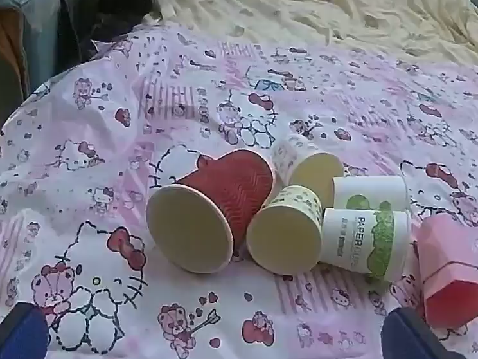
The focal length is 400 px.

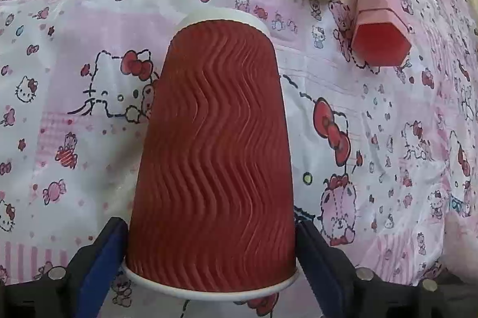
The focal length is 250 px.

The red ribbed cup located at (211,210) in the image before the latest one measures 76 mm across.
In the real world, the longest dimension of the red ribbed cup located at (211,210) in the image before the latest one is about 128 mm.
